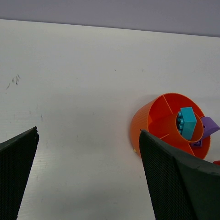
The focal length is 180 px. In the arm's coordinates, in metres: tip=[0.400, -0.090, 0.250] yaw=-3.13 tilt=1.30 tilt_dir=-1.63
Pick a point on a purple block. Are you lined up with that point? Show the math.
Purple block: pixel (210, 126)
Going straight down, the gripper lands at: (63, 165)
Error right in the picture ≈ 0.266 m
Error up in the picture ≈ 0.071 m
Picture right, in the arm's axes = (cos(yaw), sin(yaw)) = (cos(-3.13), sin(-3.13)) = (-1.000, -0.012)
Picture up, in the arm's axes = (-sin(yaw), cos(yaw)) = (0.012, -1.000)
Move = error right × picture right + error up × picture up = 0.266 × (-1.000, -0.012) + 0.071 × (0.012, -1.000) = (-0.265, -0.074) m
Goal = tip + move = (0.400, -0.090) + (-0.265, -0.074) = (0.135, -0.164) m
Length of the move = √((-0.265)² + (-0.074)²) = 0.275 m
Lined up (within 0.02 m)? 0.275 ≥ 0.02, so no
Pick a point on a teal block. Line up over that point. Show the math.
Teal block: pixel (188, 121)
Going straight down, the gripper lands at: (63, 165)
Error right in the picture ≈ 0.188 m
Error up in the picture ≈ 0.062 m
Picture right, in the arm's axes = (cos(yaw), sin(yaw)) = (cos(-3.13), sin(-3.13)) = (-1.000, -0.012)
Picture up, in the arm's axes = (-sin(yaw), cos(yaw)) = (0.012, -1.000)
Move = error right × picture right + error up × picture up = 0.188 × (-1.000, -0.012) + 0.062 × (0.012, -1.000) = (-0.187, -0.064) m
Goal = tip + move = (0.400, -0.090) + (-0.187, -0.064) = (0.213, -0.154) m
Length of the move = √((-0.187)² + (-0.064)²) = 0.198 m
Lined up before the move (within 0.02 m)? 0.198 ≥ 0.02, so no
